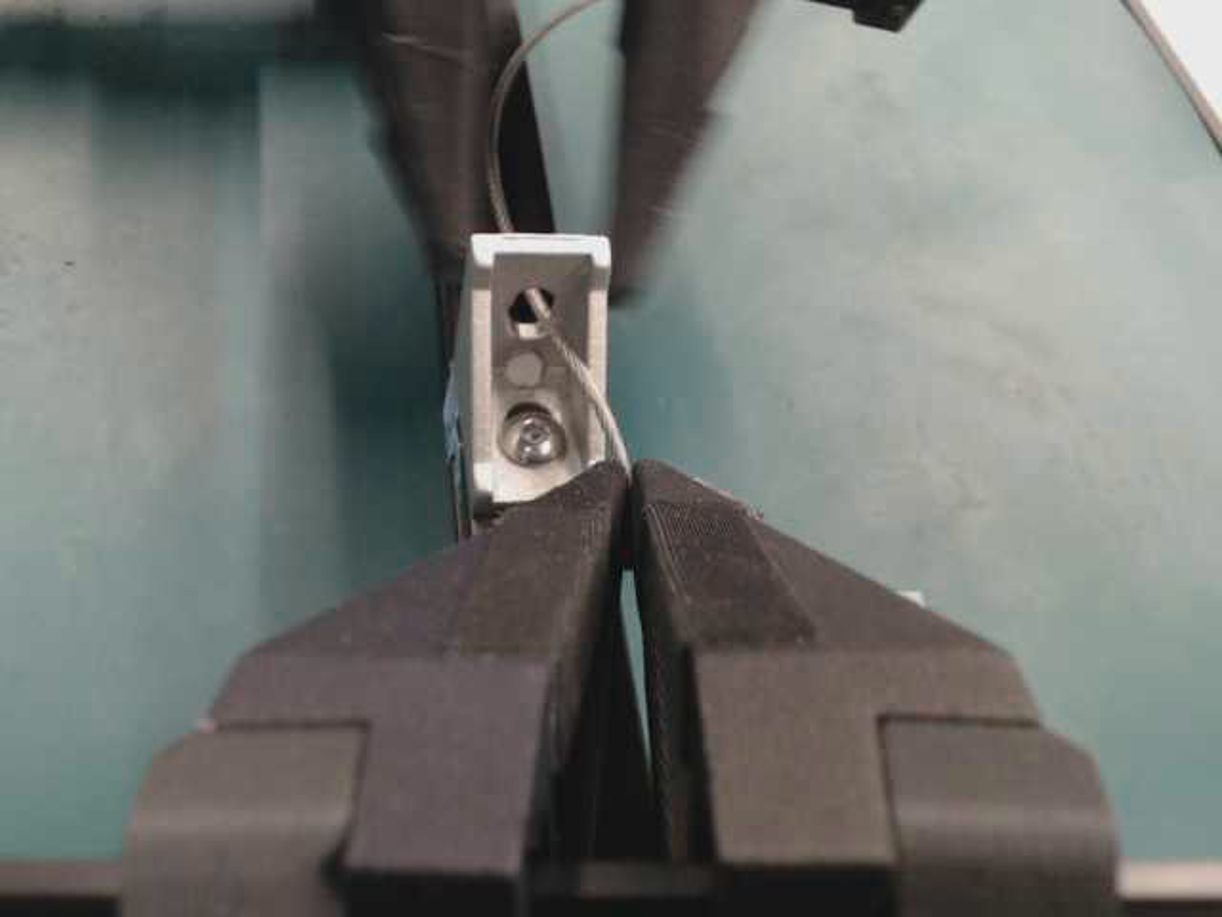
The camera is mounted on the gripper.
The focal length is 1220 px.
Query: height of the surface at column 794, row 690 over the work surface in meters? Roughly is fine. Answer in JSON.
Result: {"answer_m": 0.12}
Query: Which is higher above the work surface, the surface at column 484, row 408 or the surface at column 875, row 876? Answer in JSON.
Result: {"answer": "surface at column 875, row 876"}
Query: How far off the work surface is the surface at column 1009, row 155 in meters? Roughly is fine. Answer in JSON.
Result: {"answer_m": 0.00}
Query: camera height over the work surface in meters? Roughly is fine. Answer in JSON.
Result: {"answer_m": 0.18}
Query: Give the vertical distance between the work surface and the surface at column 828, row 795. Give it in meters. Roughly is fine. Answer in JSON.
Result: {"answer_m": 0.12}
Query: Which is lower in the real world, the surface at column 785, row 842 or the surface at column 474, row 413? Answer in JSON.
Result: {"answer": "surface at column 474, row 413"}
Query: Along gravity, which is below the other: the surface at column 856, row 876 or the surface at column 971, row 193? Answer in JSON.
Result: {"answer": "surface at column 971, row 193"}
